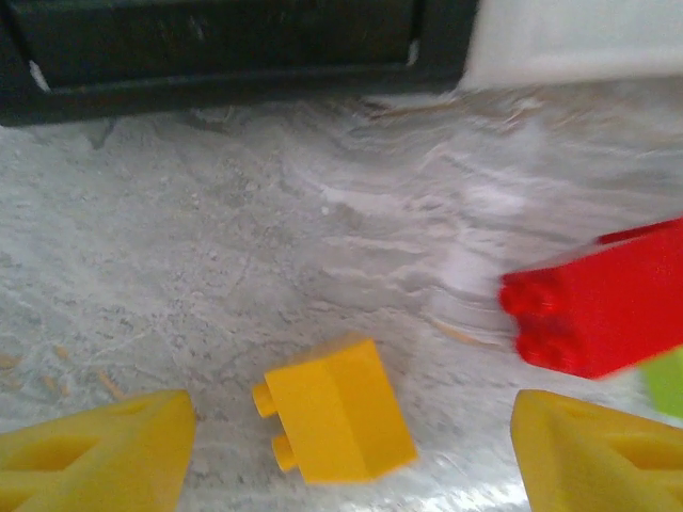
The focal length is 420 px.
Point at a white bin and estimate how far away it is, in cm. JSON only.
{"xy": [576, 37], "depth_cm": 11.3}
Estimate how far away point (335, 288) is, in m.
0.133
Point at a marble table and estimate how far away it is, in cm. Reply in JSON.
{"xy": [267, 213], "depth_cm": 13.3}
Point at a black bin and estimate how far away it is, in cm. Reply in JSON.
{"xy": [213, 43], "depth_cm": 9.9}
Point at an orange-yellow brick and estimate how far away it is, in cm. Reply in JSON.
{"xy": [336, 411], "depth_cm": 10.2}
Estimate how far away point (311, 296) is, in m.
0.132
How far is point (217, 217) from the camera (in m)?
0.131
